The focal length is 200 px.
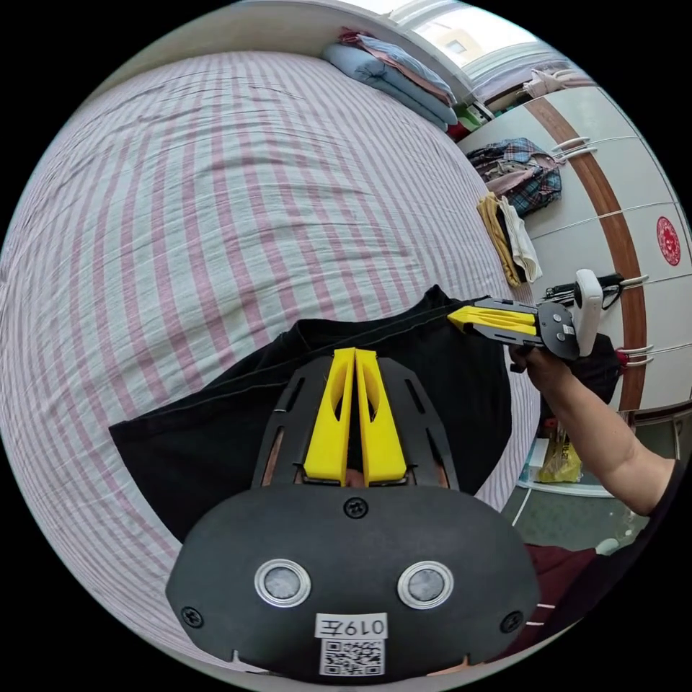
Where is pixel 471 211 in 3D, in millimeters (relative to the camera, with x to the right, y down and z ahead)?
(387, -440, 482)

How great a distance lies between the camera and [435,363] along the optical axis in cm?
28.3

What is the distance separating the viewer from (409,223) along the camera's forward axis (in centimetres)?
30.1

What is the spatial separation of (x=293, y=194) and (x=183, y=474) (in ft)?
1.058

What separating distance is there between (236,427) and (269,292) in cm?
13.2

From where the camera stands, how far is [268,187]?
0.604 feet

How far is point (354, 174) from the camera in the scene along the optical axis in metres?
0.251

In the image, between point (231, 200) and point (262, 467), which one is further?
point (231, 200)

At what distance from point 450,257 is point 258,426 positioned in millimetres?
433

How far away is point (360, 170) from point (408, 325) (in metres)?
0.274

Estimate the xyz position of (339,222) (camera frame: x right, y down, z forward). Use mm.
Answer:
(-11, -166, 231)

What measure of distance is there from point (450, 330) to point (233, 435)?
32.9 centimetres

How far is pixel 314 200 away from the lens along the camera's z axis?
0.215 metres

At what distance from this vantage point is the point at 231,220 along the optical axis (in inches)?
6.55

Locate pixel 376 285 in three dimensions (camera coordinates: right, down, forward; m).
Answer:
(0.036, -0.083, 0.250)

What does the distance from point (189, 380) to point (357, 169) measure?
14.89 inches

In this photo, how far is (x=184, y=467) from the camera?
4.98 inches

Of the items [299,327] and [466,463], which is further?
[466,463]

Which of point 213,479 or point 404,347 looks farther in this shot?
point 404,347

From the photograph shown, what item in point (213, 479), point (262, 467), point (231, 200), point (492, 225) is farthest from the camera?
point (492, 225)

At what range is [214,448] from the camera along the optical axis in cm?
14.5

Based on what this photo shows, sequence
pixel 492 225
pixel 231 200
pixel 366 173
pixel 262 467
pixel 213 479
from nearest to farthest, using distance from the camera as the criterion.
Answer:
pixel 262 467
pixel 213 479
pixel 231 200
pixel 366 173
pixel 492 225

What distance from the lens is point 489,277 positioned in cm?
46.3
